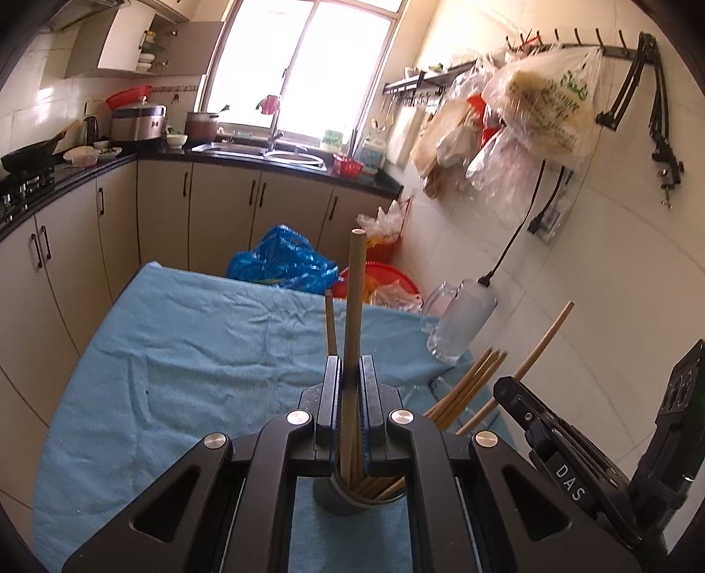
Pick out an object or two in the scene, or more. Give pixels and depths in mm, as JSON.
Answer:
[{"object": "blue bag", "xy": [282, 260], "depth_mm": 838}, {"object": "grey cup", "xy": [344, 505], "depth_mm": 200}, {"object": "blue cloth", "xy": [198, 353], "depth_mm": 340}]

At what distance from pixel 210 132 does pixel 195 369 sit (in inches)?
62.25

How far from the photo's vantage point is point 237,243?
135.3 cm

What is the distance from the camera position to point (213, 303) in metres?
0.429

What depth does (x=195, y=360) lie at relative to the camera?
329 millimetres

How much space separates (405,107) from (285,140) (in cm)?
80.2

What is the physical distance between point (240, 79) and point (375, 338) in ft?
6.195

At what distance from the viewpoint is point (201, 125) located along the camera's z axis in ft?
3.918

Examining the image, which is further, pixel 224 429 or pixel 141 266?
pixel 141 266

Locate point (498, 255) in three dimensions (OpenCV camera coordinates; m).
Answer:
(0.403, -0.104, 0.660)

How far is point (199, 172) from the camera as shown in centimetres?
109.3

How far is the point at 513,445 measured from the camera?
36.1 centimetres

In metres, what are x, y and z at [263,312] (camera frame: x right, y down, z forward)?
(-0.152, 0.032, 0.456)

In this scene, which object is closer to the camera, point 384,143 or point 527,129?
point 527,129

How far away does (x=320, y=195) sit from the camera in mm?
1289

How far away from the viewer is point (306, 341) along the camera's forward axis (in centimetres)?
43.7

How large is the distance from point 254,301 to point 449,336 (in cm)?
36.8
